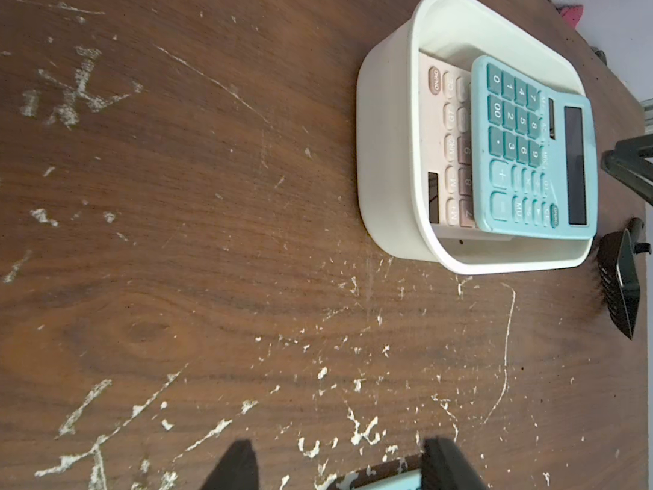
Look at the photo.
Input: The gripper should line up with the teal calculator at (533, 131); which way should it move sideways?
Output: Right.
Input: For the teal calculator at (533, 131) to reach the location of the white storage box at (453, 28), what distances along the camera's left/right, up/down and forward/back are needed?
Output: Left by 7.3 centimetres, up by 5.6 centimetres, back by 3.9 centimetres.
